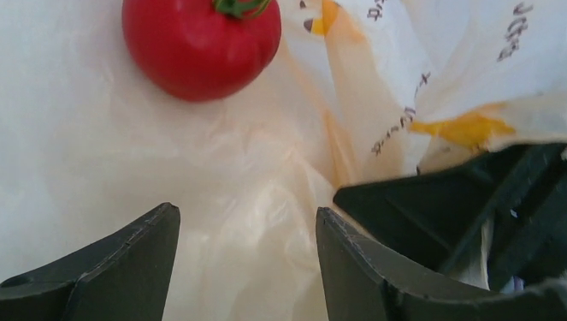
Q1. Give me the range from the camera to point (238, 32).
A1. Somewhere near 192 millimetres.

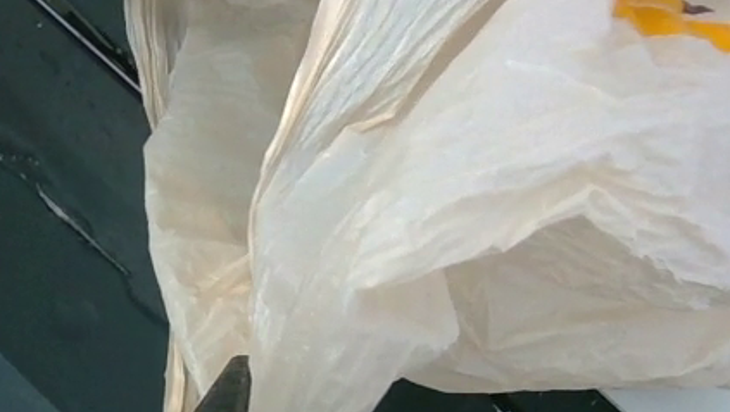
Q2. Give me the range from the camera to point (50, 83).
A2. Somewhere near 322 millimetres.

